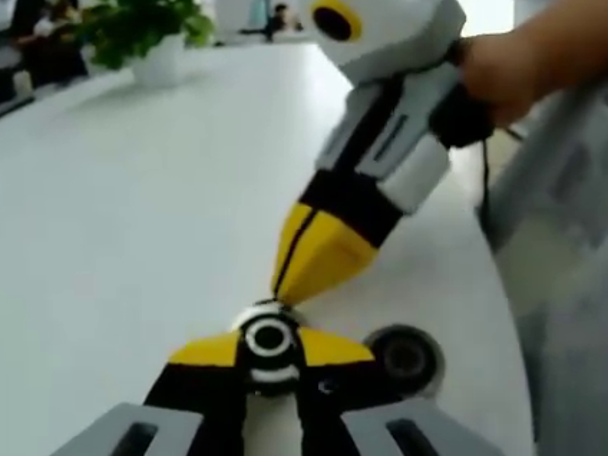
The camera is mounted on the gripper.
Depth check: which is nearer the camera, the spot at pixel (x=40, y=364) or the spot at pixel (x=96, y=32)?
The spot at pixel (x=40, y=364).
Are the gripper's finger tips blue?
No, the gripper's finger tips are yellow.
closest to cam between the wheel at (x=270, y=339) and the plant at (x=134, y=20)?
The wheel.
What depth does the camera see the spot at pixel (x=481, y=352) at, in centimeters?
~13.8 centimeters.
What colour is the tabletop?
White
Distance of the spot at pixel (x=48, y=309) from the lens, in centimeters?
~13.8 centimeters.
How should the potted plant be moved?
Hold it by the pot and keep it upright, so the leaves aren't crushed.
